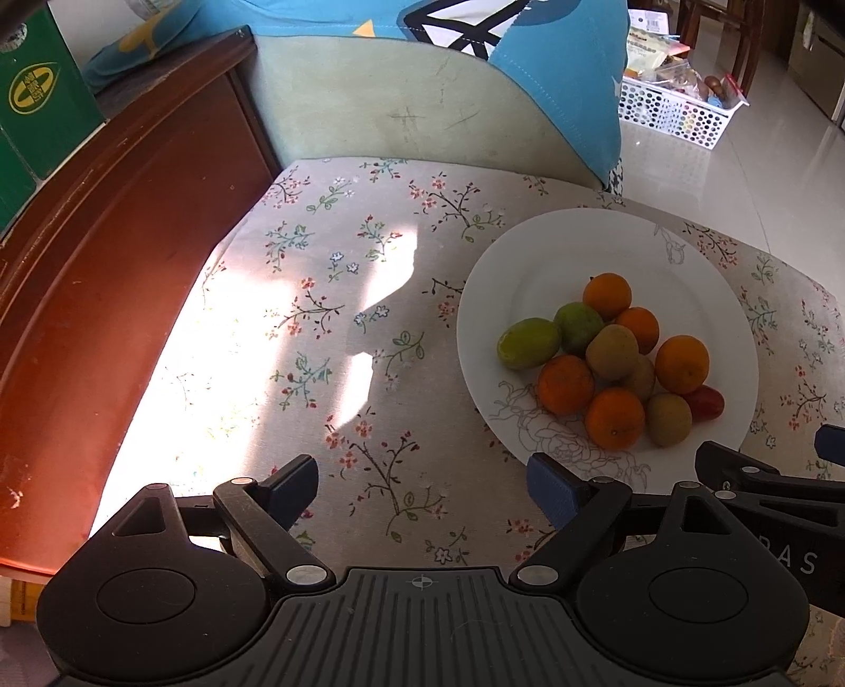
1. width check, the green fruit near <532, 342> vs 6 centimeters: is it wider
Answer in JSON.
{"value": false}
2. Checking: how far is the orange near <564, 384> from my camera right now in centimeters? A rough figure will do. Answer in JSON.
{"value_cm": 19}
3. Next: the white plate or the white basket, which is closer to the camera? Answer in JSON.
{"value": "white plate"}
